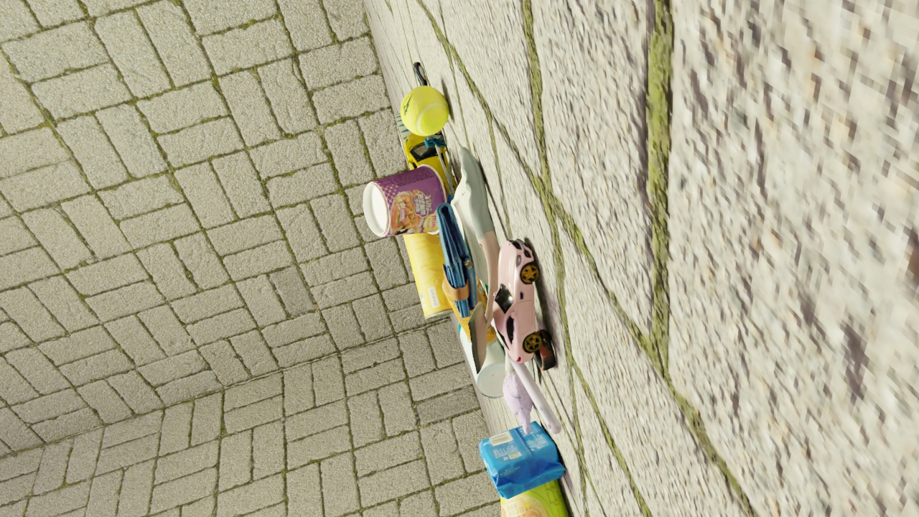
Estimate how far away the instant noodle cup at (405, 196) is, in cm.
100.5
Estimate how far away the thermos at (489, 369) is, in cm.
117.0
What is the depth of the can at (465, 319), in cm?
105.0
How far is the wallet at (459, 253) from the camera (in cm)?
88.8
